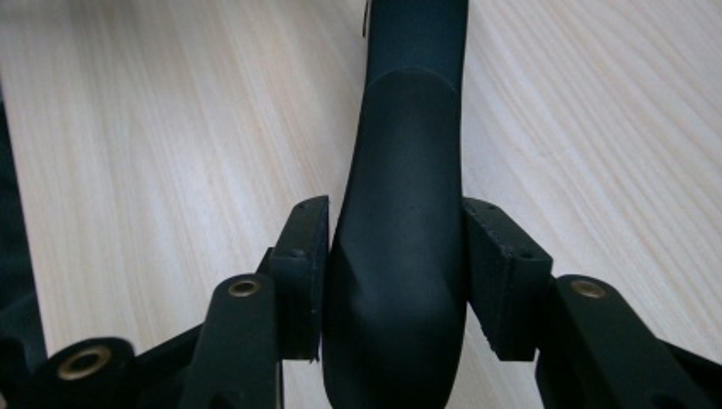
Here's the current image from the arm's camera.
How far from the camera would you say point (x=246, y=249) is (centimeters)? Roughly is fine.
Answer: 19 cm
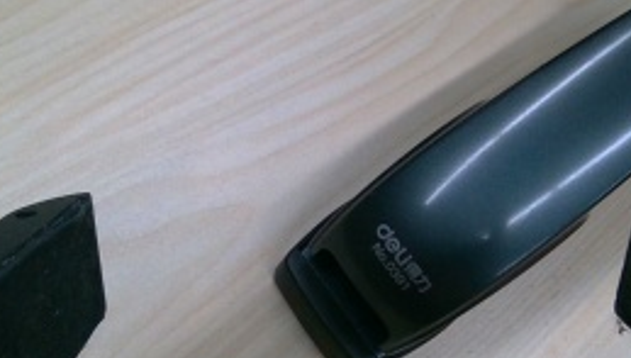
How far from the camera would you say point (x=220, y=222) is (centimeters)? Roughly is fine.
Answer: 18 cm
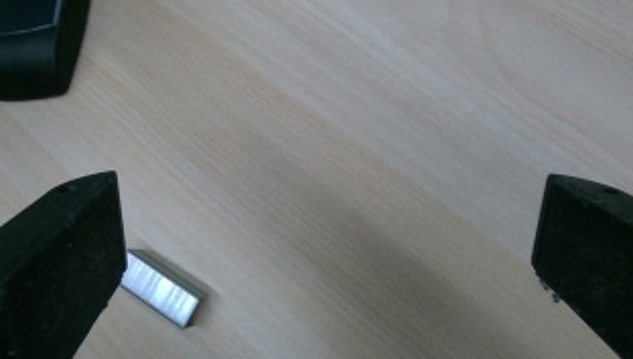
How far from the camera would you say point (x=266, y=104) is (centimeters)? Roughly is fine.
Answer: 17 cm
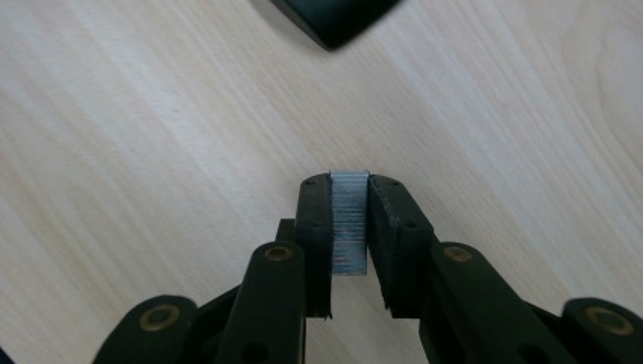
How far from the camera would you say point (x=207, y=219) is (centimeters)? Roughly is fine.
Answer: 13 cm
